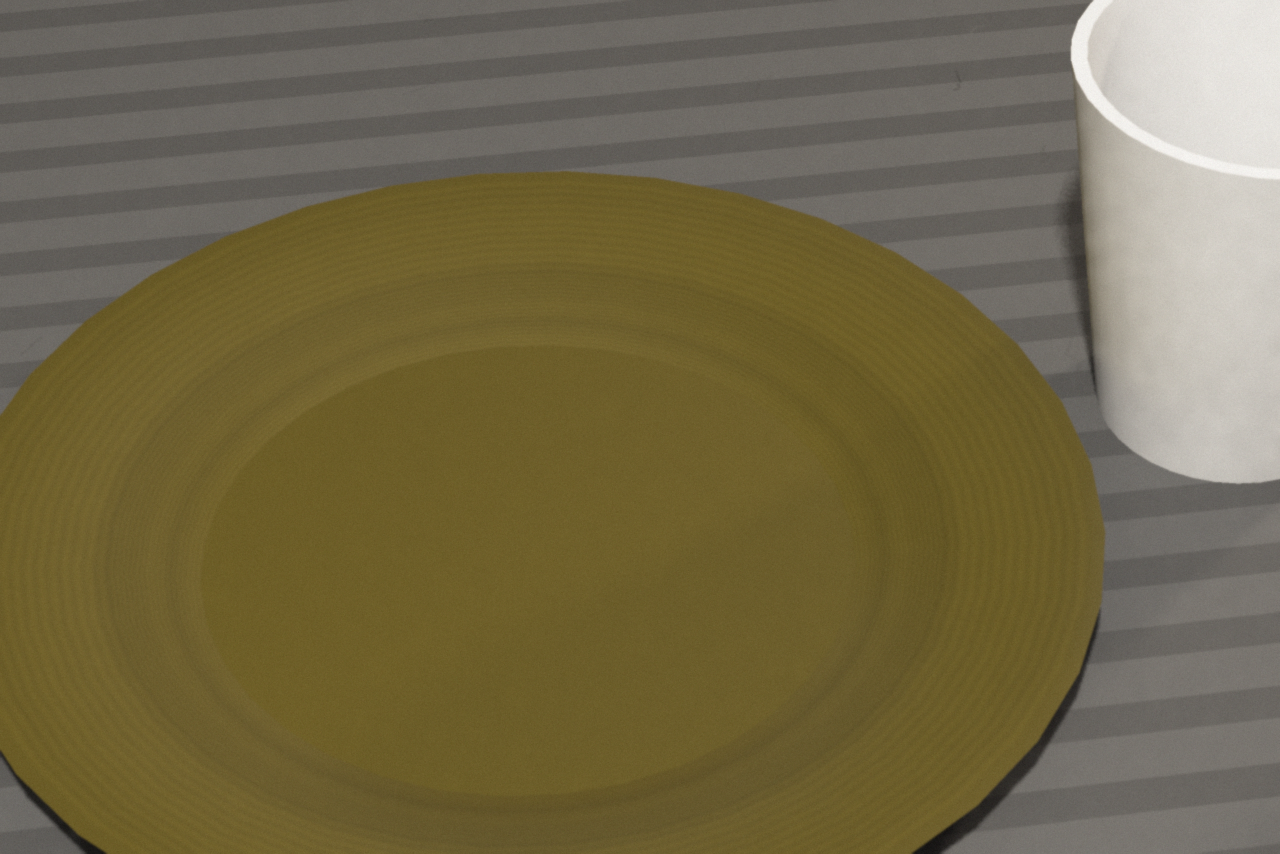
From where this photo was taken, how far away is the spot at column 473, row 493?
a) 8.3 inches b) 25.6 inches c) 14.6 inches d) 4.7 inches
b
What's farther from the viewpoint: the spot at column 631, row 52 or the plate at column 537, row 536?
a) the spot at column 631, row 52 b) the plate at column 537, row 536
a
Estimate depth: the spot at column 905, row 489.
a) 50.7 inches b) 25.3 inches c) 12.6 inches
b
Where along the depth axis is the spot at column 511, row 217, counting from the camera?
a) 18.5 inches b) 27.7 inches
b
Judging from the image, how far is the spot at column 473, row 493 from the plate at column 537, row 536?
0.7 inches
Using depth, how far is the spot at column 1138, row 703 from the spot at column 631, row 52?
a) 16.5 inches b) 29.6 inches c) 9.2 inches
c
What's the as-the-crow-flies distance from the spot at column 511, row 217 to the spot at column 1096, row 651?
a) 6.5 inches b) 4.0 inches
a
